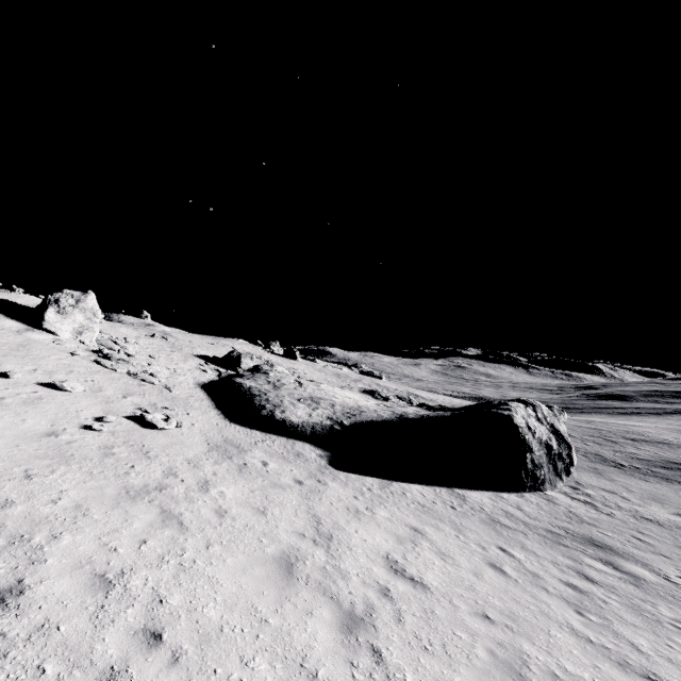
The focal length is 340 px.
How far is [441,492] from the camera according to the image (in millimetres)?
15992

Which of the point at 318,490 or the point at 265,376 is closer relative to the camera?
the point at 318,490

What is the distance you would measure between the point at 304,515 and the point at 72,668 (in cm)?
607

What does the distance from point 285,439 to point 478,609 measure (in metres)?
12.4

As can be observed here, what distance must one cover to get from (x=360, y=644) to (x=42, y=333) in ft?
75.1

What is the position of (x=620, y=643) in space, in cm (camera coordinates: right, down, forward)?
(562, 607, 682)

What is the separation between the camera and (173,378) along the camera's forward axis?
73.5 ft

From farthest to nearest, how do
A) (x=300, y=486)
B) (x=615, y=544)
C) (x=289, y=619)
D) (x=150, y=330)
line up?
1. (x=150, y=330)
2. (x=615, y=544)
3. (x=300, y=486)
4. (x=289, y=619)

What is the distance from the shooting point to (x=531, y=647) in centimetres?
605

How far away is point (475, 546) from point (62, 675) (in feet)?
32.9

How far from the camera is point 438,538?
1019 centimetres

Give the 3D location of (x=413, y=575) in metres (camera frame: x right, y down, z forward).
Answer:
(1.64, 5.28, 7.66)

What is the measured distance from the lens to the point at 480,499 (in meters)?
16.2

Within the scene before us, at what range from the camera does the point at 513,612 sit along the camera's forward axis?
23.2ft

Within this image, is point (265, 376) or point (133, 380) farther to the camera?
point (265, 376)

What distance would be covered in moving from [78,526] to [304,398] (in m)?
16.8

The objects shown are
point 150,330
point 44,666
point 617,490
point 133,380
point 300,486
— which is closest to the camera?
point 44,666

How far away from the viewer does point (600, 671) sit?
5.82 meters

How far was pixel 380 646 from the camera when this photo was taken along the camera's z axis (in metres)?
5.22

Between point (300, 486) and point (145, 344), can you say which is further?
point (145, 344)

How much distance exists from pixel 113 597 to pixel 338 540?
16.3ft

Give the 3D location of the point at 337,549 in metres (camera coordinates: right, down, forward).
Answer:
(-0.06, 4.88, 7.95)

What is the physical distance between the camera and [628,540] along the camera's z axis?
45.5 feet
